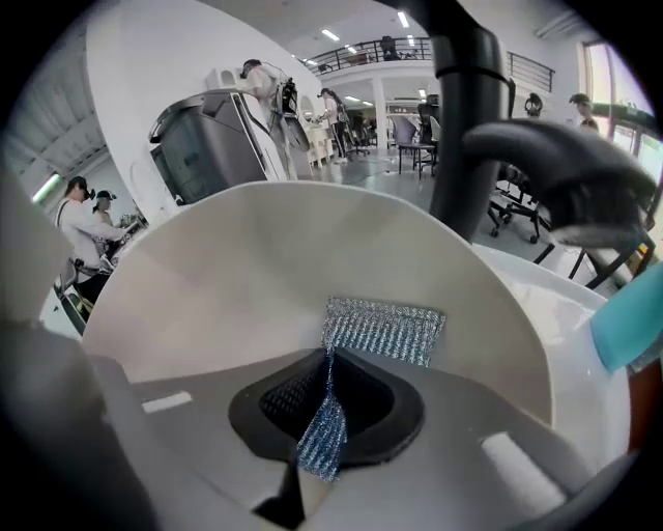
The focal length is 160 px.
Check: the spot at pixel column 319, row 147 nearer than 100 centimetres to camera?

no

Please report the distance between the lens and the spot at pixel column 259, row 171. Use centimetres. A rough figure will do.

The camera is 91 centimetres from the spot at pixel column 259, row 171.

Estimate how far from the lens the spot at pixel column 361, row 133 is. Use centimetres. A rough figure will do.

It's 310 centimetres away.

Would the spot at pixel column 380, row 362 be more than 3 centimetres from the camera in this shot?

yes

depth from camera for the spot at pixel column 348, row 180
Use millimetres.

Its depth is about 2001 millimetres.

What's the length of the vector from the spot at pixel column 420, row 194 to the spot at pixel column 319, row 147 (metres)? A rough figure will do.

The distance is about 2.47 metres.

